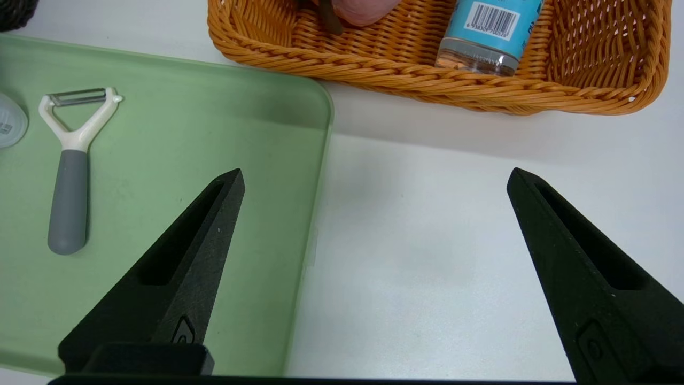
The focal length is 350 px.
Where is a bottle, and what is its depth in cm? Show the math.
Location: (483, 44)
Endpoints: (447, 28), (528, 38)
Size in the image = sqrt((528 - 447)^2 + (38 - 28)^2) = 82 px
Actual size: about 5.4 cm
Distance from the camera = focal length * actual size / size in the image = 350 * 5.4 / 82 = 23.0 cm
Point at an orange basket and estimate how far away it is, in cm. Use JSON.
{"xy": [592, 71], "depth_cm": 25.3}
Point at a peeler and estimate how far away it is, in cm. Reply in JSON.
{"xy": [70, 198], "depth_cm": 27.6}
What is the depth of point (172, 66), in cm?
31.2
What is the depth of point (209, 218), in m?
0.09
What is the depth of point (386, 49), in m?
0.30
